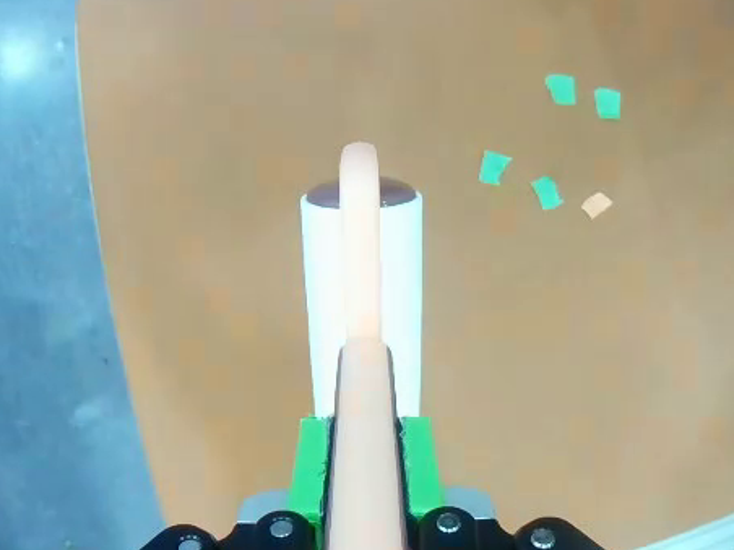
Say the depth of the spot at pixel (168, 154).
0.421 meters.
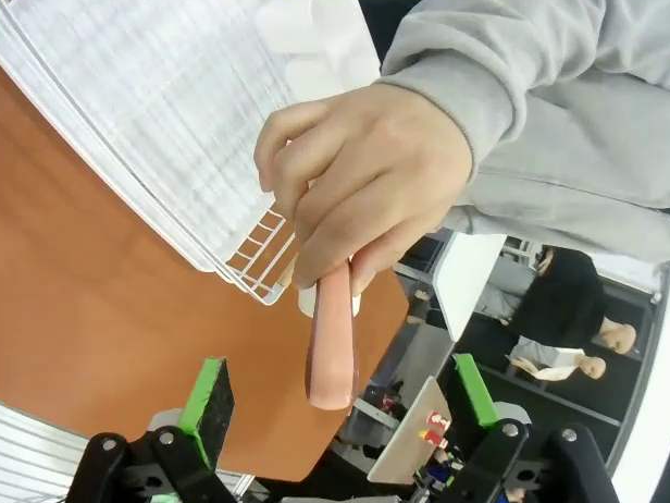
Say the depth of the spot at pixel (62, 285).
0.357 meters.
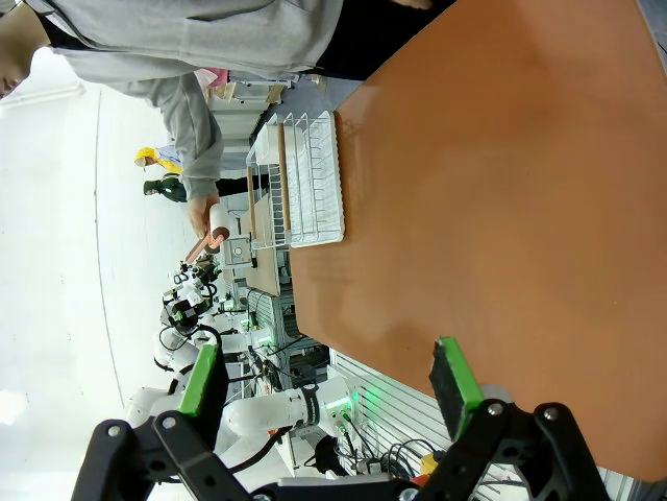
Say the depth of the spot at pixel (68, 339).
3.230 meters.
